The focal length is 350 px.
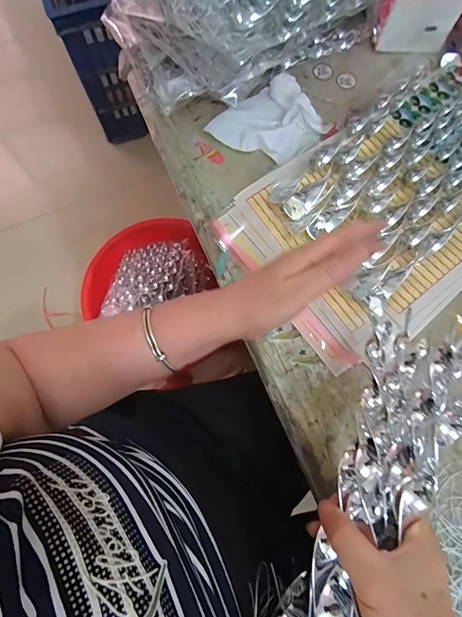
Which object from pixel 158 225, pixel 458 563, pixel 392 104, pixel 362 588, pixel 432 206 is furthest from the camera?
pixel 158 225

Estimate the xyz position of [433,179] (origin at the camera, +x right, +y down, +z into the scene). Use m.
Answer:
(0.235, -0.150, 0.407)

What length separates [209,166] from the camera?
43.5 cm

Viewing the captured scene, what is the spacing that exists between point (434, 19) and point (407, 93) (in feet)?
0.343

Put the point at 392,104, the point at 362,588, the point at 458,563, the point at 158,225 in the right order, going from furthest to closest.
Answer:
the point at 158,225 → the point at 392,104 → the point at 458,563 → the point at 362,588

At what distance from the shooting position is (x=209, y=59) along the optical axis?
0.397 meters

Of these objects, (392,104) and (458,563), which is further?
(392,104)

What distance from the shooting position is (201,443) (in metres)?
0.379

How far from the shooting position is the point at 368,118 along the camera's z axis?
16.93 inches

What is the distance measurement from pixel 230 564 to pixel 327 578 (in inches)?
3.49

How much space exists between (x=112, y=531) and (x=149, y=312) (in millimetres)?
155

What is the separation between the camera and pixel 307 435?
350 millimetres

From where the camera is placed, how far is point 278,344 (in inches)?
14.67

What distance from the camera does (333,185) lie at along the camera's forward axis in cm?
39.9

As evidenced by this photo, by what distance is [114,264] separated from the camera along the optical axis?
100.3 centimetres

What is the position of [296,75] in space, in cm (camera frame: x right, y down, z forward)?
(8.9, -31.2, 47.1)

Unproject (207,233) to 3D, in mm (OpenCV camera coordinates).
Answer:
(-28, -87, 407)

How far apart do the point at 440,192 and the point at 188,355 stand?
34.3 cm

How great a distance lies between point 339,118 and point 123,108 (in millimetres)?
948

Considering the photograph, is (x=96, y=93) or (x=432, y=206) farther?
(x=96, y=93)

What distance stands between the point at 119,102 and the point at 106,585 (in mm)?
1279

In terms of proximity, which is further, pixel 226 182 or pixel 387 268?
pixel 226 182

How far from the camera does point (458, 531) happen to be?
1.062ft
